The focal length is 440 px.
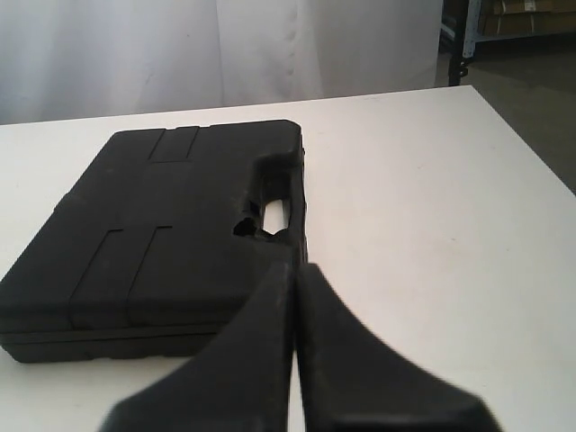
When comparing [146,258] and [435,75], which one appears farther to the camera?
[435,75]

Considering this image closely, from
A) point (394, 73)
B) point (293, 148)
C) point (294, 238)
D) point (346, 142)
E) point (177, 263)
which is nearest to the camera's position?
point (177, 263)

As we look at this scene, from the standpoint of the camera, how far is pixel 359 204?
445mm

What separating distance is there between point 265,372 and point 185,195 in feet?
1.081

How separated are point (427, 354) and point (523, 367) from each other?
0.194ft

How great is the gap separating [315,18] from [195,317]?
0.617 m

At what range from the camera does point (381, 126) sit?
22.90 inches

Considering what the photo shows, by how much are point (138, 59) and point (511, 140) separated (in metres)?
0.613

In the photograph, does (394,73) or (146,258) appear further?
(394,73)

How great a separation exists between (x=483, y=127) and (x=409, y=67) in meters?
0.336

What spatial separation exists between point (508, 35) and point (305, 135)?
7.505 feet

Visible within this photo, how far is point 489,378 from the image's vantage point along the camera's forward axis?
11.20 inches

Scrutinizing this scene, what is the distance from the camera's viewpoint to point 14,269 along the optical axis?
1.062ft

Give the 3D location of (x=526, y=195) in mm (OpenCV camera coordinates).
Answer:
(232, -2, 435)

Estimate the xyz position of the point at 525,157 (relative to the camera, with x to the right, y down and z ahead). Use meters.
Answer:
(0.261, -0.043, 0.491)

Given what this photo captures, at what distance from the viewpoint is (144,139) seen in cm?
48.2

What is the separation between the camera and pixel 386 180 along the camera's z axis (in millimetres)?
477

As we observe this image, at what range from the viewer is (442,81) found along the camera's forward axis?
2.915 feet

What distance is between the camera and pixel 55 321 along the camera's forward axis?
29.6 centimetres

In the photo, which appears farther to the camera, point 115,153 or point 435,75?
point 435,75

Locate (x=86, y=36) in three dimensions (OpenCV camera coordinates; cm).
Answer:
(-34.3, -27.6, 76.8)

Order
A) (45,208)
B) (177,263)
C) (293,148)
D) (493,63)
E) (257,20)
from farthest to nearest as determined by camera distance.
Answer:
(493,63) > (257,20) > (45,208) > (293,148) > (177,263)

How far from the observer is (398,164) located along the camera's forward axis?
50.2 cm
